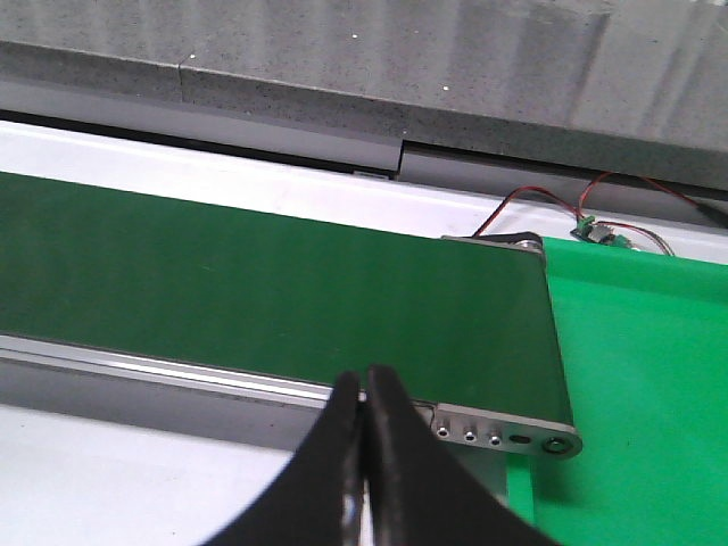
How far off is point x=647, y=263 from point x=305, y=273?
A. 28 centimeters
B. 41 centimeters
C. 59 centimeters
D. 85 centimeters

A.

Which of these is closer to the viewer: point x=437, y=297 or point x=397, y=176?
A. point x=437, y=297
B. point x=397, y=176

A.

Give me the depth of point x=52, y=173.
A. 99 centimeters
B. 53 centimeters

B.

